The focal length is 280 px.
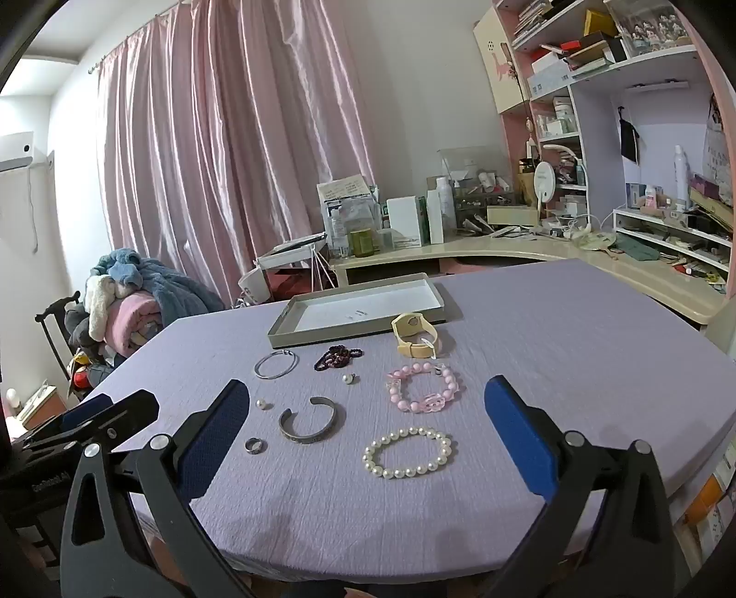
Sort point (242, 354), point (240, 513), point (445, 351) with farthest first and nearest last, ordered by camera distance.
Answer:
point (242, 354), point (445, 351), point (240, 513)

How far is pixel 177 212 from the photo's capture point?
1223 mm

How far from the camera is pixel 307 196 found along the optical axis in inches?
48.61

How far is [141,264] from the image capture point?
1021mm

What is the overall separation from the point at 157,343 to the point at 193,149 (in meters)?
1.060

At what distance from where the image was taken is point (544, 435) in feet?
0.212

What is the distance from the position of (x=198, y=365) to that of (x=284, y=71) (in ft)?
4.486

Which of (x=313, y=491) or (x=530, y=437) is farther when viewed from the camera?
(x=313, y=491)

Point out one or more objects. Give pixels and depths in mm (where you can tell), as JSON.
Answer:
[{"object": "single pearl stud", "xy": [262, 404], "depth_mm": 316}, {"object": "shallow grey tray", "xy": [354, 334], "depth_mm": 445}, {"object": "white pearl bracelet", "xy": [407, 452]}, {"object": "thin silver bangle", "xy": [276, 365]}, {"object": "open grey metal cuff", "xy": [312, 420], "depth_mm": 289}, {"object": "desk", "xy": [575, 331], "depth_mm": 323}]

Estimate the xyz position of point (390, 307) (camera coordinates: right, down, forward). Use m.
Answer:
(0.043, 0.014, 0.532)

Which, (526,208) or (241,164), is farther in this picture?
(241,164)

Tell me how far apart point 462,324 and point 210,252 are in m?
1.302

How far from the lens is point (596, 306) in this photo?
0.364 m

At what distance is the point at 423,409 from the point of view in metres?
0.271

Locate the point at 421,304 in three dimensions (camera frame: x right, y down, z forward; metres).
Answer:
(0.099, 0.010, 0.515)

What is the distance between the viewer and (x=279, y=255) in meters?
0.917

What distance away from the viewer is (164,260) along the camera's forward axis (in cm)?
129.7

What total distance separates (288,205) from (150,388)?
994mm
